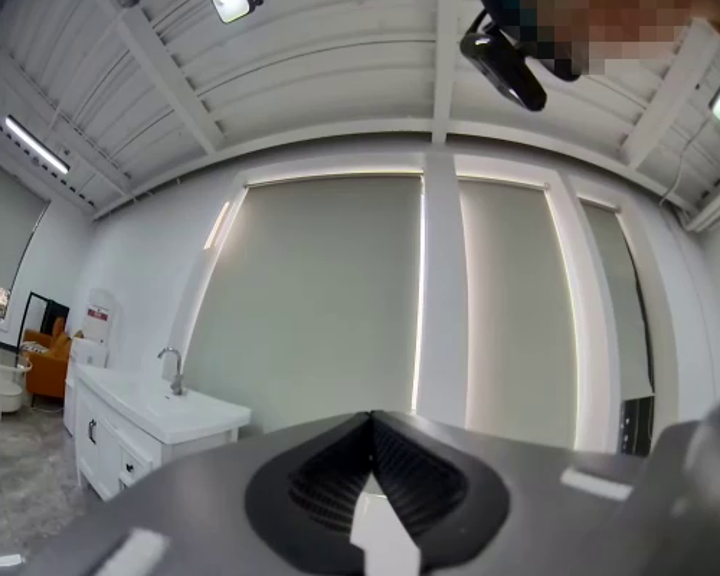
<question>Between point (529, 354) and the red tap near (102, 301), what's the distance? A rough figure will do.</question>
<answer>not in view</answer>
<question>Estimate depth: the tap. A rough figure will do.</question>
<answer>95 centimeters</answer>
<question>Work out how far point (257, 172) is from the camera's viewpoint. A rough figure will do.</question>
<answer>169 centimeters</answer>
